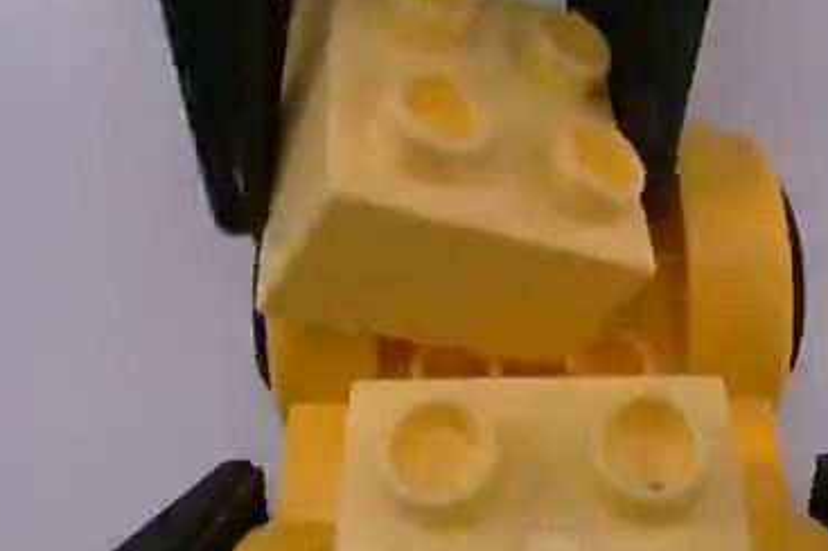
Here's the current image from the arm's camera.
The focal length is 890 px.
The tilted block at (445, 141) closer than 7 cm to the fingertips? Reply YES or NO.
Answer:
YES
